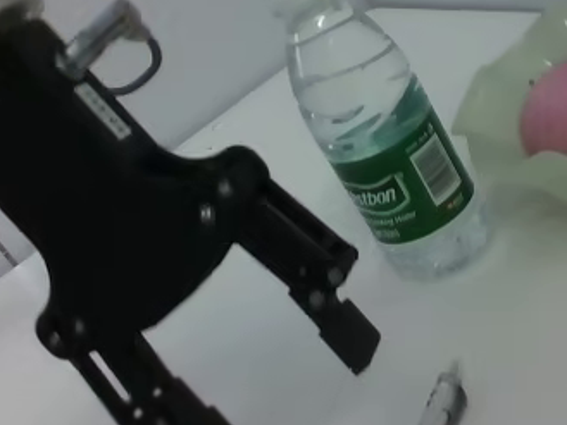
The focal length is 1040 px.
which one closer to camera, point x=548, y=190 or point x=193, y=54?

Point x=548, y=190.

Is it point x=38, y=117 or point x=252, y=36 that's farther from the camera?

Point x=252, y=36.

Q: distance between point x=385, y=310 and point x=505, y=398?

116 mm.

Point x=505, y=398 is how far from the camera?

443 mm.

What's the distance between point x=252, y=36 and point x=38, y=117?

631 mm.

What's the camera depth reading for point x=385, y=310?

547 mm.

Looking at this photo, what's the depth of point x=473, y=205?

532 mm.

